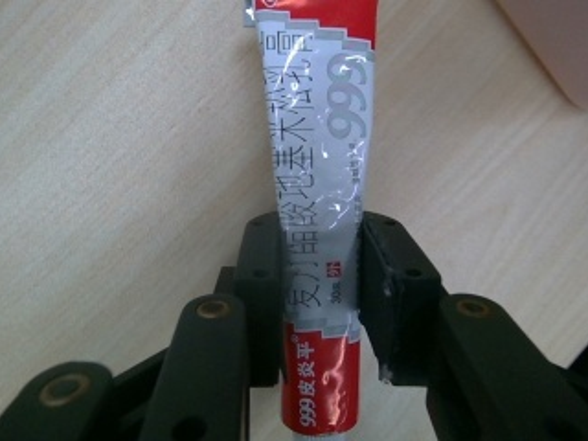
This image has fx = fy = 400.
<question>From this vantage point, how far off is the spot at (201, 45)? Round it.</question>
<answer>The spot at (201, 45) lies at roughly 12 centimetres from the camera.</answer>
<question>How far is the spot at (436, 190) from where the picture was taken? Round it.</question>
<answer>Looking through the camera, the spot at (436, 190) is about 14 centimetres away.</answer>
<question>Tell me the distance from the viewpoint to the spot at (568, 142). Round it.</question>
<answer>Along the camera's viewing axis, the spot at (568, 142) is 15 centimetres out.</answer>
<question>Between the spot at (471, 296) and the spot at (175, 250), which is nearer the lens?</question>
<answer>Of the spot at (175, 250) and the spot at (471, 296), the one in front from the camera's view is the spot at (471, 296).</answer>
